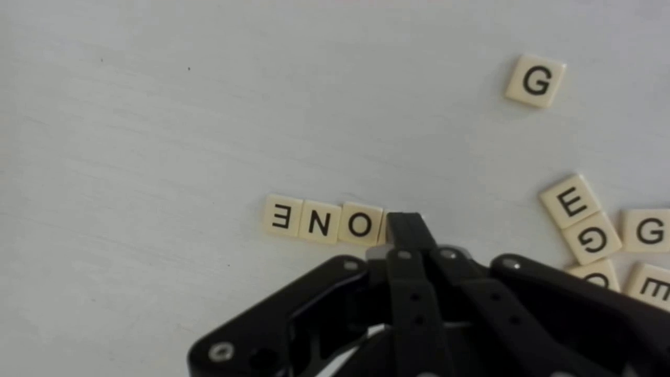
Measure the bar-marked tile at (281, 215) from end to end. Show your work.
Real span ≈ 1.9 cm
Opposite edges: (279, 233), (285, 196)
Span in pixels = √((285 − 279)² + (233 − 196)²) = 37 px
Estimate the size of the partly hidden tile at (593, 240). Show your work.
Real span ≈ 1.8 cm
Opposite edges: (582, 220), (602, 257)
Span in pixels = √((602 − 582)² + (257 − 220)²) = 42 px
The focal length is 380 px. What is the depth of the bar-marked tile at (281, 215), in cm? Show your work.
Depth = focal length × real span ÷ span in pixels = 380 × 1.9 ÷ 37 = 19.5 cm
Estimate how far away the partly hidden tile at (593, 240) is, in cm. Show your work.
Depth = focal length × real span ÷ span in pixels = 380 × 1.8 ÷ 42 = 16.3 cm
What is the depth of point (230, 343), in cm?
8.8
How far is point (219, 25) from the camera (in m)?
0.18
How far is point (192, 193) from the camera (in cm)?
19.6
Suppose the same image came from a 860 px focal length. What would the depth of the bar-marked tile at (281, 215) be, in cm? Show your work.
Depth = focal length × real span ÷ span in pixels = 860 × 1.9 ÷ 37 = 44.2 cm
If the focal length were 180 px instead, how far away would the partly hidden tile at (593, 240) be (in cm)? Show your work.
Depth = focal length × real span ÷ span in pixels = 180 × 1.8 ÷ 42 = 7.7 cm
